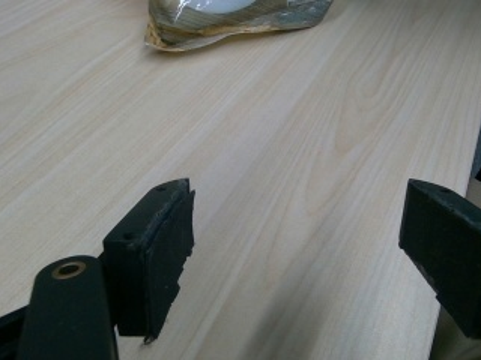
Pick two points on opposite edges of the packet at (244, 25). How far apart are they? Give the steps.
Real size ~ 11.6 cm
Edges: (149, 25), (316, 25)
Apparent size = 316 - 149 = 167 px
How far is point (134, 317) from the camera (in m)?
0.07
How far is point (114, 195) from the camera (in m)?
0.15
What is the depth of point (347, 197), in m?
0.17
